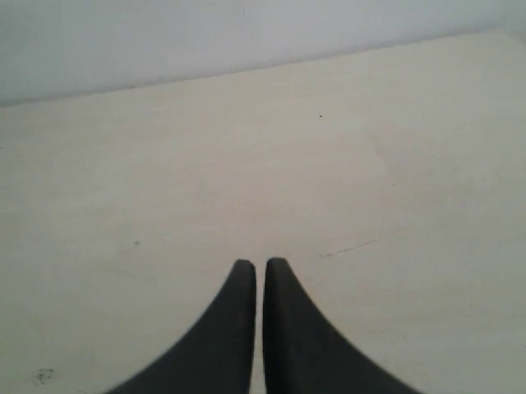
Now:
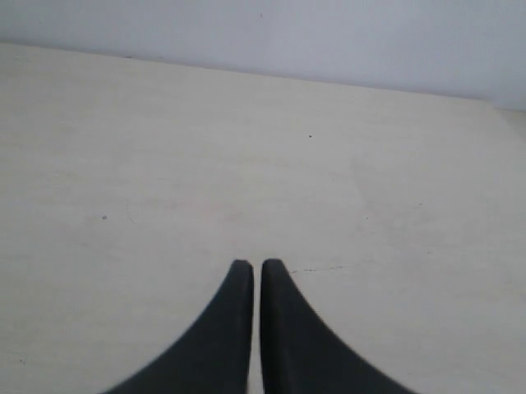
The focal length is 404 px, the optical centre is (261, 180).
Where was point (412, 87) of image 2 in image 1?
[417, 40]
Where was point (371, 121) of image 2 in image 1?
[379, 86]
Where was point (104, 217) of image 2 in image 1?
[137, 243]
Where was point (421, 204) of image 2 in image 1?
[446, 158]
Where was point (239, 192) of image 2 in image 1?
[259, 189]
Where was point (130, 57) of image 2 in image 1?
[133, 85]
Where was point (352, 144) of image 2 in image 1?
[363, 114]
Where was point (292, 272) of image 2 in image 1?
[325, 255]
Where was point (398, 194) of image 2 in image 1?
[420, 153]
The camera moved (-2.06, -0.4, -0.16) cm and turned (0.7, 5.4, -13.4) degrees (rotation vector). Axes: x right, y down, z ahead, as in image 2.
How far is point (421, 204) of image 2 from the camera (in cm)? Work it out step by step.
Match in image 1: (446, 158)
Lens distortion: small
With the camera's turn undone = (446, 158) rotated by (-0.7, -5.4, 13.4) degrees = (402, 201)
Disparity in x = 402 - 421 = -19 px
Pixels from centre = 402 - 261 = 141 px
Depth = (focal length · move right - pixels from centre · move ahead) / disparity = (404 · (-2.06) - 141 · (-0.16)) / (-19) = (-832.24 - (-22.56)) / (-19) = -809.68 / (-19) = 42.6 cm
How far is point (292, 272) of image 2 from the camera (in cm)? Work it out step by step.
Match in image 1: (325, 255)
Lens distortion: small
With the camera's turn undone = (325, 255) rotated by (-0.7, -5.4, 13.4) degrees = (267, 268)
Disparity in x = 267 - 292 = -25 px
Pixels from centre = 267 - 261 = 6 px
Depth = (focal length · move right - pixels from centre · move ahead) / disparity = (404 · (-2.06) - 6 · (-0.16)) / (-25) = (-832.24 - (-0.96)) / (-25) = -831.28 / (-25) = 33.3 cm
